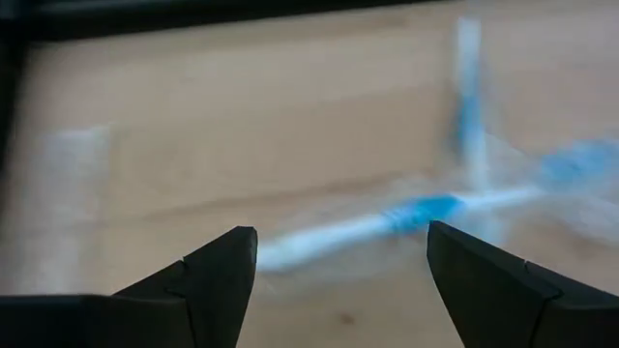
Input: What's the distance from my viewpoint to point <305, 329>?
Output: 12.9 centimeters.
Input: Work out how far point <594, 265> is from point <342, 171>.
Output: 12.2 centimeters.
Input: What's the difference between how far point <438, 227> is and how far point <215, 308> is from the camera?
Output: 2.7 centimeters.
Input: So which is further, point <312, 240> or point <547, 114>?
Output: Point <547, 114>.
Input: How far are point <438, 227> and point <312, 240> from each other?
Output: 6.0 centimeters.
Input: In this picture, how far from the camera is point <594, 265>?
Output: 14.1 centimeters.
